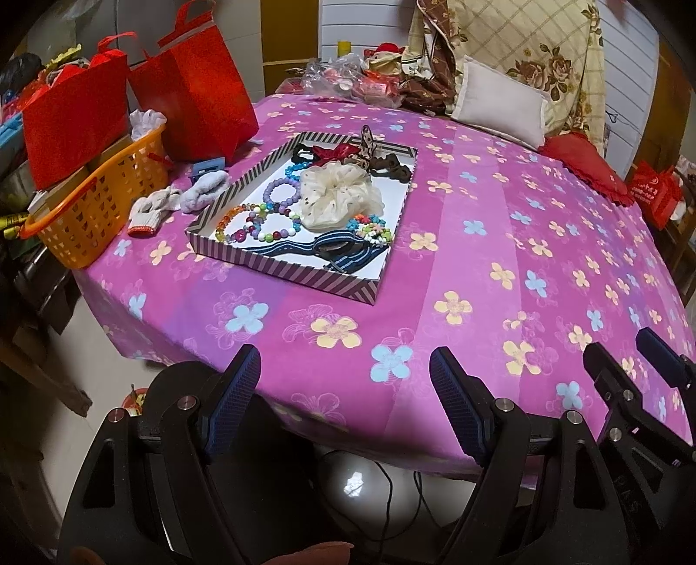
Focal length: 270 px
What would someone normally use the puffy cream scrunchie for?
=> Tying up hair
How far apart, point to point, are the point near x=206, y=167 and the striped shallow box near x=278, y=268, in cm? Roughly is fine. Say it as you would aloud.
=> thirty centimetres
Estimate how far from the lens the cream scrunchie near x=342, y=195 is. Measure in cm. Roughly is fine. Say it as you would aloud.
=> thirty-one centimetres
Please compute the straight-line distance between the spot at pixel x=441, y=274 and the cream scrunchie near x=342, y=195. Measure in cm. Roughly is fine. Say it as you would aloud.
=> fifteen centimetres
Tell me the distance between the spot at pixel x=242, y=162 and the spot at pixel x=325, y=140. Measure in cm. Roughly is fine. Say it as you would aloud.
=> seventeen centimetres
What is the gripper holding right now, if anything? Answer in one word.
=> Nothing
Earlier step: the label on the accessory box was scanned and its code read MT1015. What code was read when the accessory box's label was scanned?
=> MT1015
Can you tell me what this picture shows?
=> Robot grippers are in front of a surface covered with a pink-purple floral cloth, which holds a striped box of beaded bracelets and hair accessories, with an orange basket and red bags to the left.
